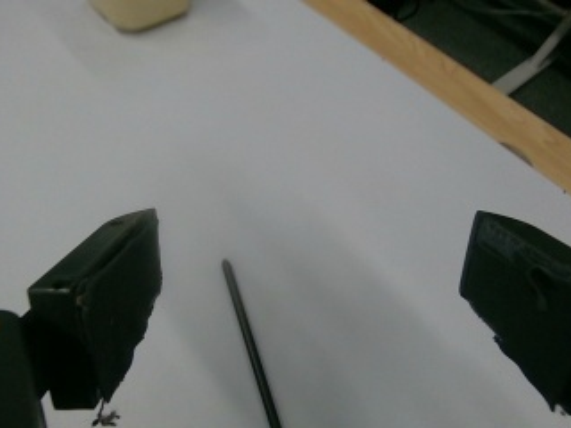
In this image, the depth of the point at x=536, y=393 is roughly 23.8 centimetres.
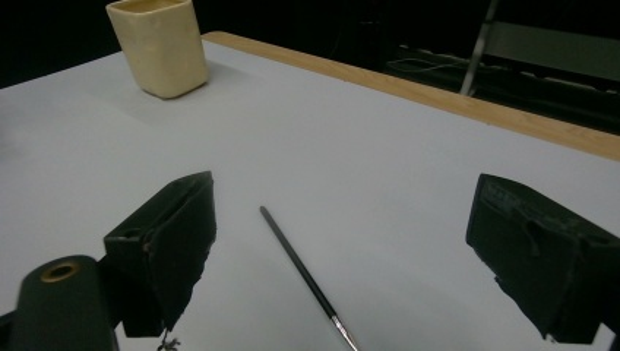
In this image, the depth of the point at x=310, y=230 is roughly 26.2 centimetres.
